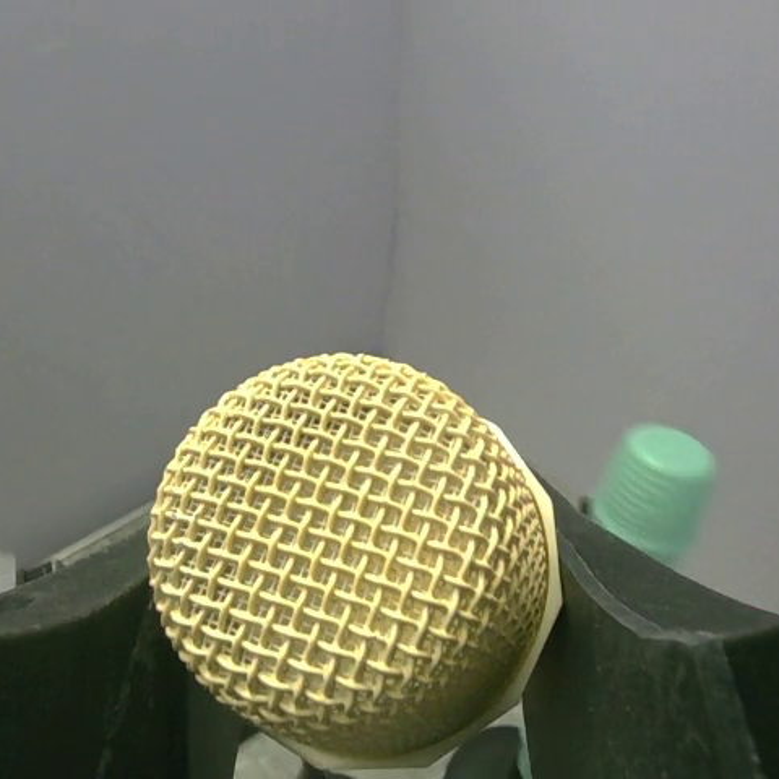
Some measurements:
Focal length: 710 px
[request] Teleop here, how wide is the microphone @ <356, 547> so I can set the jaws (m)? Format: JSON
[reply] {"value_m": 0.051}
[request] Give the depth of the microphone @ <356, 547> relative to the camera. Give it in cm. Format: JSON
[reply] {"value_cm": 7.4}
